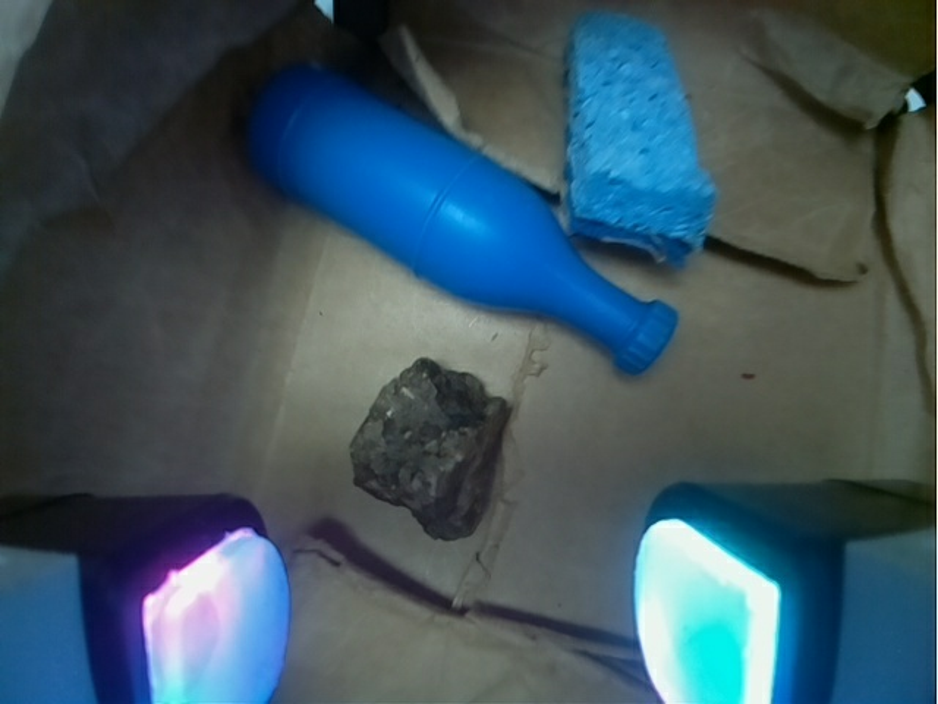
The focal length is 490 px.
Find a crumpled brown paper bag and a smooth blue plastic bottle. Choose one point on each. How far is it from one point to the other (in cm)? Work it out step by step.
Crumpled brown paper bag: pixel (148, 368), depth ≈ 11.4 cm
Smooth blue plastic bottle: pixel (441, 213), depth ≈ 10.5 cm
Difference in the image plane ≈ 7.9 cm
Depth difference = 11.4 - 10.5 = 0.9 cm
Total distance = √(difference in the image plane² + depth difference²) = √(7.9² + 0.9²) = 8.0 cm
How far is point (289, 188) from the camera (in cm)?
11.9
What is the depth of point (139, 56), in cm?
7.4
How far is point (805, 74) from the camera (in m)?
0.126
